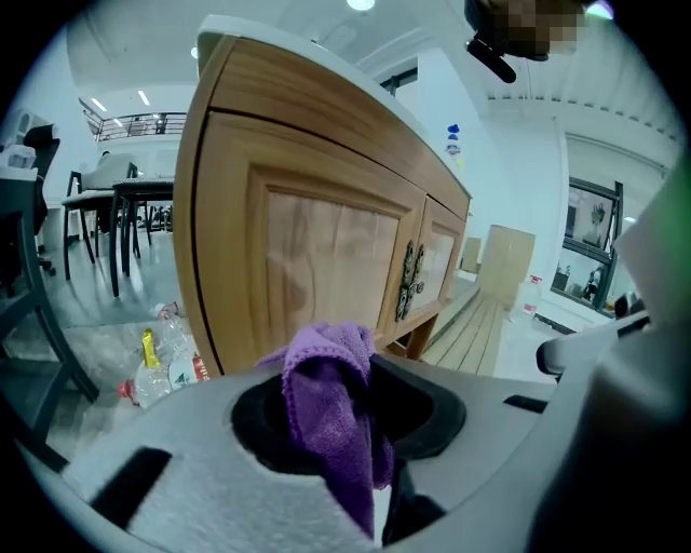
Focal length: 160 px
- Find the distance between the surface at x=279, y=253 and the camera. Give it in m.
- 0.13 metres
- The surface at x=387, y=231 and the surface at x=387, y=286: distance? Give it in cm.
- 8 centimetres
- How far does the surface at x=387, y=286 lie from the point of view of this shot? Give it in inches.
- 10 inches
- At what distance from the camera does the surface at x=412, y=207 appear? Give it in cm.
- 21 centimetres
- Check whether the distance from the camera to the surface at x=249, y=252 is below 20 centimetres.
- Yes
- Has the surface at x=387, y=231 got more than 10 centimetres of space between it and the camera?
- Yes
